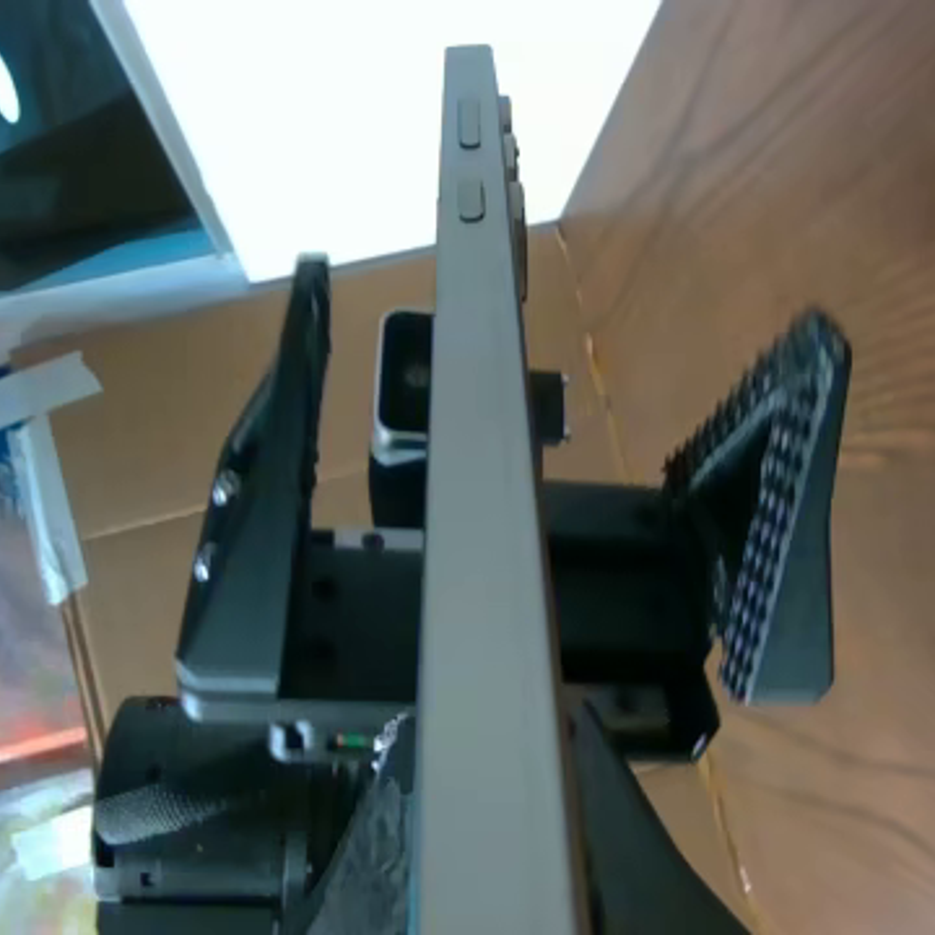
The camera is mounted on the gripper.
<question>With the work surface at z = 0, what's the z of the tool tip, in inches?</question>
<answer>About 10.8in.</answer>
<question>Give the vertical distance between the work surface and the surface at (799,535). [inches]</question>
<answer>About 8.0in.</answer>
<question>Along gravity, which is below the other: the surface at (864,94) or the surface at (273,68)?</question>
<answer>The surface at (864,94).</answer>
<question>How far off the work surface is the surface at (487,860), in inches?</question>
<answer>About 10.9in.</answer>
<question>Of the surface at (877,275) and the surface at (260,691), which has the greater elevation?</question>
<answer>The surface at (260,691).</answer>
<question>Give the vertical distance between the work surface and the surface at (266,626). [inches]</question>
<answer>About 11.9in.</answer>
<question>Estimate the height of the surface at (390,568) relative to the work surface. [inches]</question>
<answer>About 10.9in.</answer>
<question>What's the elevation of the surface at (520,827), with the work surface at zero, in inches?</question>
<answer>About 10.8in.</answer>
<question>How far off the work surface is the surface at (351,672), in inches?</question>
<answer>About 11.4in.</answer>
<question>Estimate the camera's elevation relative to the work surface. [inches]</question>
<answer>About 11.0in.</answer>
